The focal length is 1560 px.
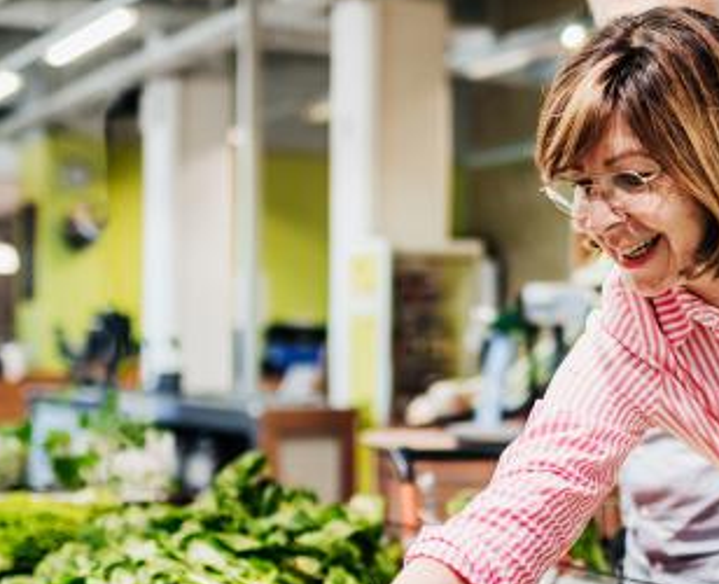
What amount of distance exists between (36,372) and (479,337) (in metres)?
8.40

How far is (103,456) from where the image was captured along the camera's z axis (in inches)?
181

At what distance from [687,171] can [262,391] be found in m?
11.1

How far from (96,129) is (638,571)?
15856 millimetres

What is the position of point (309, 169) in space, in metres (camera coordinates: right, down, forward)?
(-0.59, -1.44, 18.73)

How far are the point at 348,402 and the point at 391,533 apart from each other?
7.19m

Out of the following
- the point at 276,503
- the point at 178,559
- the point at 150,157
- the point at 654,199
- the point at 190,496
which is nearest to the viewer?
the point at 654,199

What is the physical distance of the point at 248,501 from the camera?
3.62 m

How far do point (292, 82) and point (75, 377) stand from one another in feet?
18.6

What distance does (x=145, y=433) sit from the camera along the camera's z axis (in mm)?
4671

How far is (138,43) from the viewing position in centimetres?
1549

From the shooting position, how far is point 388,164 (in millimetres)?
10807

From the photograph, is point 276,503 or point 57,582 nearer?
point 57,582

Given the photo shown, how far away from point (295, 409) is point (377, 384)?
0.77 metres

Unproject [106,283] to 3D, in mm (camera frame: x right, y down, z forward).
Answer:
(-2894, -84, 18226)

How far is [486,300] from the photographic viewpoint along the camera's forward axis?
14056 millimetres

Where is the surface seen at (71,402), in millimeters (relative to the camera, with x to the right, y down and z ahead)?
(-2023, 785, 11150)

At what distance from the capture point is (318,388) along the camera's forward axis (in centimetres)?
1196

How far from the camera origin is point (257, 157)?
12.1 metres

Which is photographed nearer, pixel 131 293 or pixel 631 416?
pixel 631 416

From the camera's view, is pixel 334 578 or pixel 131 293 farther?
pixel 131 293

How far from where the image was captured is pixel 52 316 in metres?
19.5

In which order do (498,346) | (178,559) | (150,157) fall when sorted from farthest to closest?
(150,157) > (498,346) > (178,559)
